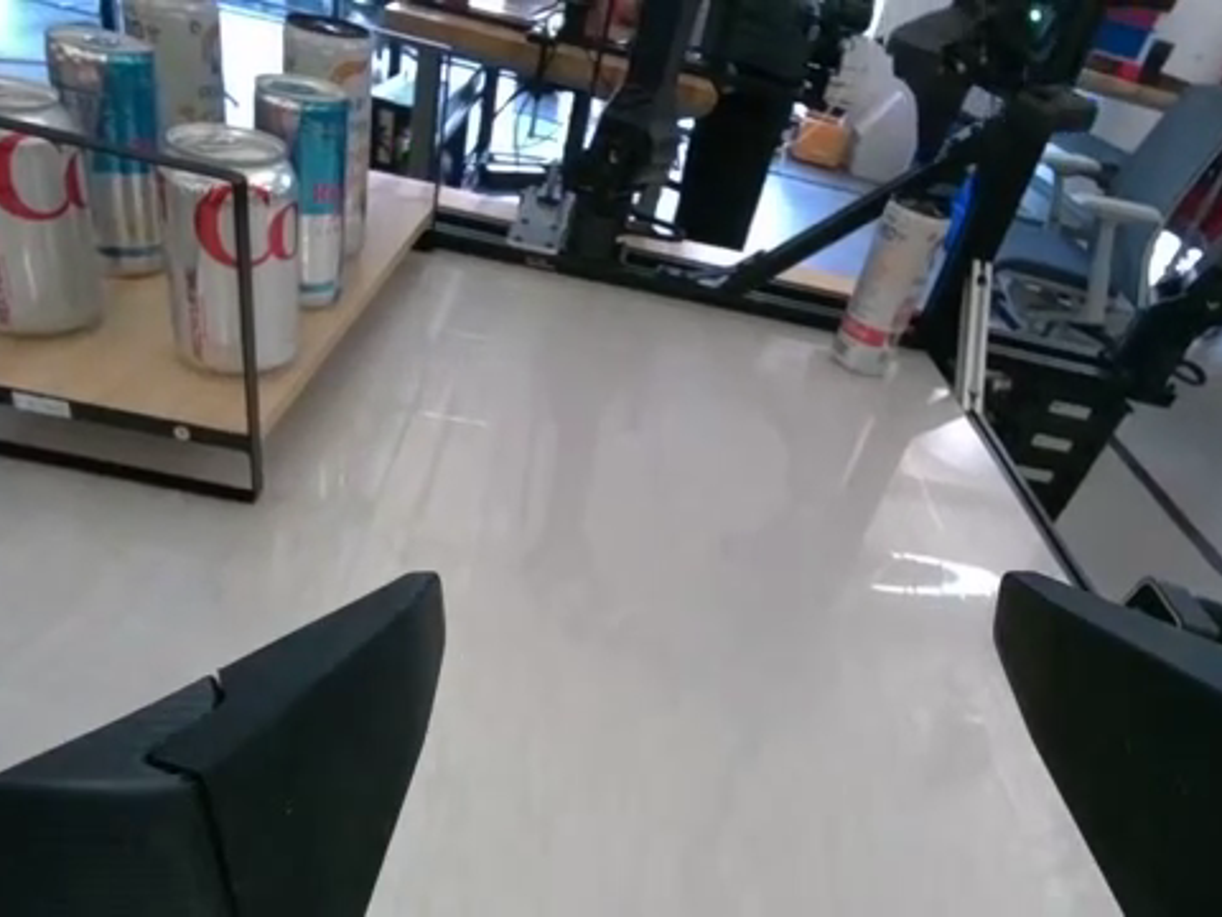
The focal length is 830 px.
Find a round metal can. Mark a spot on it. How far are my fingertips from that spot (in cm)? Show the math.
Where the fingertips would meet: at (723, 610), depth ≈ 11.0 cm
Round metal can: at (301, 110), depth ≈ 47.5 cm
Ahead = object depth − fingertip depth = 47.5 − 11.0 = 36.5 cm
Right of the fingertips ≈ -21.0 cm
Down from the fingertips ≈ -22.5 cm
Straight-line distance = √(ahead² + right² + down²) = √(36.5² + (-21.0)² + (-22.5)²) = 47.7 cm
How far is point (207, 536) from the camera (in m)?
0.428
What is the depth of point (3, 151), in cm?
38.6
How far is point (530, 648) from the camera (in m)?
0.423
